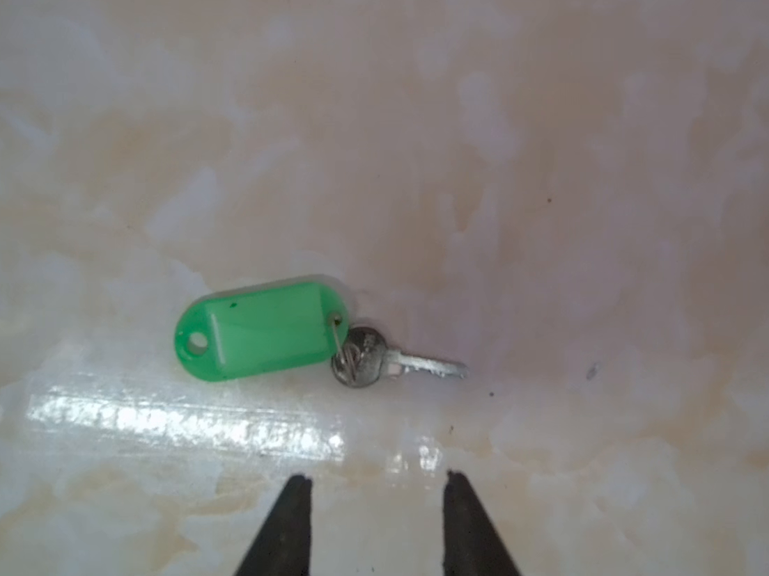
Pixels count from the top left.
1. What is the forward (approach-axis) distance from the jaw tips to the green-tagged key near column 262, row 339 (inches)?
1.7 in
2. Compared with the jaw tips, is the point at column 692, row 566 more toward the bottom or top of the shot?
Bottom
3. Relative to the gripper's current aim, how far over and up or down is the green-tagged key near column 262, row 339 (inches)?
Left 1.2 in, then up 0.2 in
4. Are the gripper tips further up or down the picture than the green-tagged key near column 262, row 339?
Down
